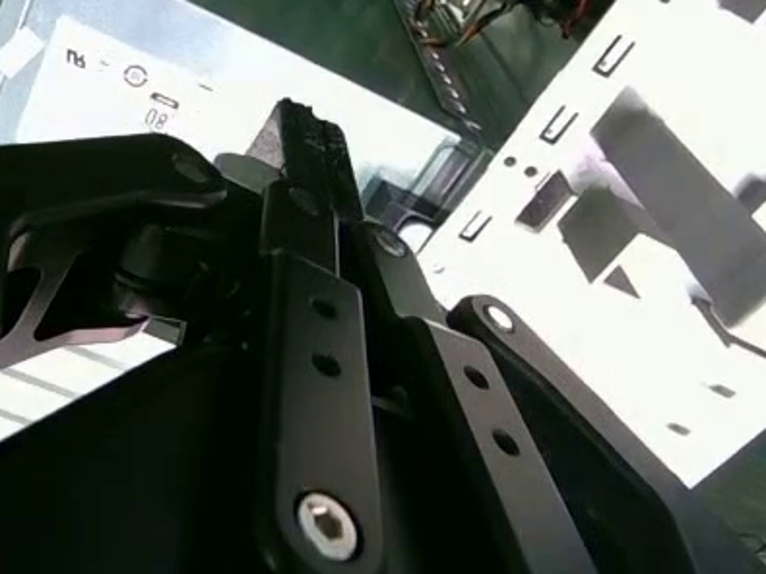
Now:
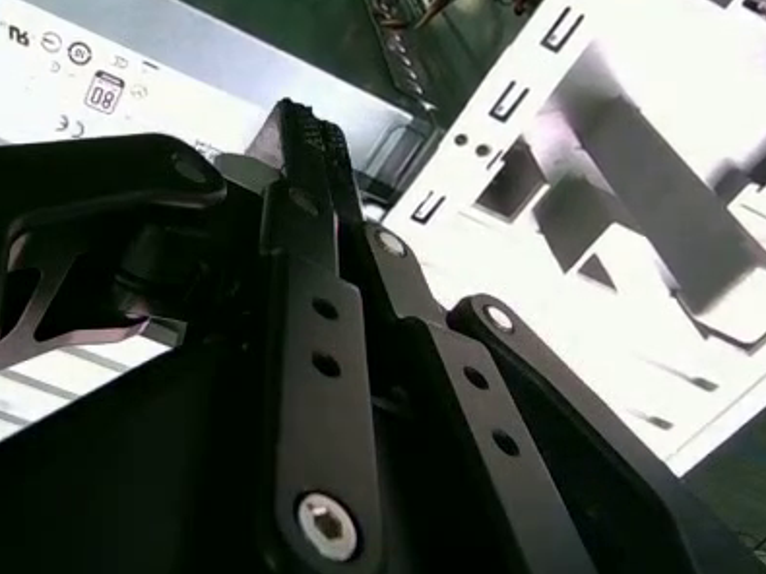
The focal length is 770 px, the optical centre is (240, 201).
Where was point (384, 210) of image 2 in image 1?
[432, 228]
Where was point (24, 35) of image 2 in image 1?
[81, 58]
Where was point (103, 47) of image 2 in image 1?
[159, 69]
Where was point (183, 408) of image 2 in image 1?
on the gripper
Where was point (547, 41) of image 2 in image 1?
[599, 67]
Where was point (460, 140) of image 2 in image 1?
[509, 162]
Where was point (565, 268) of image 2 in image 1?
[590, 278]
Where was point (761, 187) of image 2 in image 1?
out of view
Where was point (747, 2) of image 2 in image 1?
out of view
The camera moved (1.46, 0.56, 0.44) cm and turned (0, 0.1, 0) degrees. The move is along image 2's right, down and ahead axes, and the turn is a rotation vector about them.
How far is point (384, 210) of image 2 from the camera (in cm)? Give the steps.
Match in image 1: (432, 228)
Lens distortion: small
Corrected for the turn = (432, 228) rotated by (0, -0.1, 0) degrees = (431, 228)
Shift in x = 431 - 384 = 47 px
Pixels from centre = 431 - 240 = 191 px
Depth = (focal length * move right - pixels from centre * move ahead) / shift = (770 * 1.46 - 191 * 0.44) / 47 = (1124.2 - 84.04) / 47 = 1040.16 / 47 = 22.1 cm
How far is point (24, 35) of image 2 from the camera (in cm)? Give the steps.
Match in image 1: (81, 58)
Lens distortion: small
Corrected for the turn = (81, 58) rotated by (0, -0.1, 0) degrees = (80, 58)
Shift in x = 80 - 24 = 56 px
Pixels from centre = 80 - 240 = -160 px
Depth = (focal length * move right - pixels from centre * move ahead) / shift = (770 * 1.46 - (-160) * 0.44) / 56 = (1124.2 - (-70.4)) / 56 = 1194.6 / 56 = 21.3 cm
